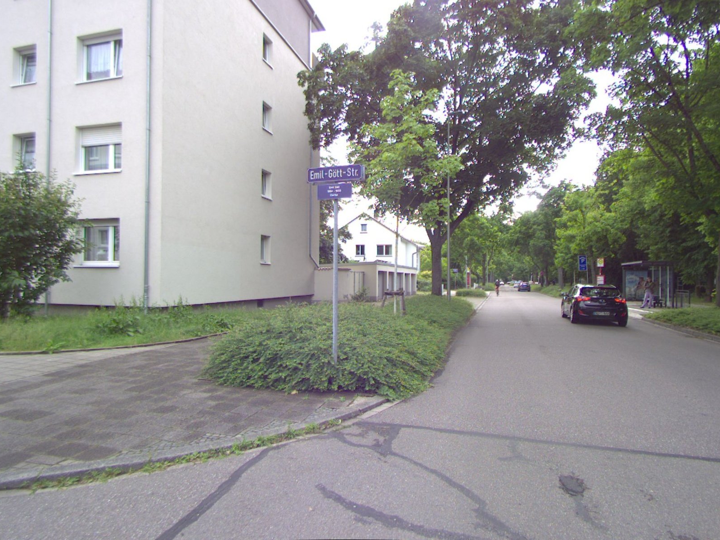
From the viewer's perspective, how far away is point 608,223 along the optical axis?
3319 cm

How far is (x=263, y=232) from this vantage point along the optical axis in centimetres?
1884

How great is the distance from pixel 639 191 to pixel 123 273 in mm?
34880

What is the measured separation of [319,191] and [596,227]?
3309cm

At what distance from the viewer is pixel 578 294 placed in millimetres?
15929

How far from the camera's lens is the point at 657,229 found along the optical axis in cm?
3099

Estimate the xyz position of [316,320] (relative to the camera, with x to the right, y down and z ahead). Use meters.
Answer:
(-0.73, 0.81, 7.30)

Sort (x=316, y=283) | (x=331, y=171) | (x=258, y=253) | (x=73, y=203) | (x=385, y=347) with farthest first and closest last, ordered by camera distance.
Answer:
(x=316, y=283) > (x=258, y=253) > (x=73, y=203) > (x=385, y=347) > (x=331, y=171)

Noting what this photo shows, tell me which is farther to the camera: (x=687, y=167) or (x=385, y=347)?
(x=687, y=167)

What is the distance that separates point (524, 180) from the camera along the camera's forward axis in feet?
70.2

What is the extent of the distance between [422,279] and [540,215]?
1677cm

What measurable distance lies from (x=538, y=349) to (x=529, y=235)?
173ft

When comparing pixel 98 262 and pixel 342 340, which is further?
pixel 98 262

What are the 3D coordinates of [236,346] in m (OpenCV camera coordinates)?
(-1.82, 1.09, 6.51)

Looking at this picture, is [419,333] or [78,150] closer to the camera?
[419,333]

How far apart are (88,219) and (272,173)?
26.2 feet

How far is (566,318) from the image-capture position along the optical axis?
17.5 metres

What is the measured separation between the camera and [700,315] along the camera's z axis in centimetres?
1453

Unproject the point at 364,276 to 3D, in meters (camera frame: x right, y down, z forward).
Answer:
(0.29, 0.47, 29.40)

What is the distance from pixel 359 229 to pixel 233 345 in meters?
50.1

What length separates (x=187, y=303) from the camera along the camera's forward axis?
12408 millimetres

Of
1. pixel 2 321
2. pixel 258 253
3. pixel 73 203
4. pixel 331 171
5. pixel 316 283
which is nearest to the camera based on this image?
pixel 331 171

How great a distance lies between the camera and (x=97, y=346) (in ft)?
27.8
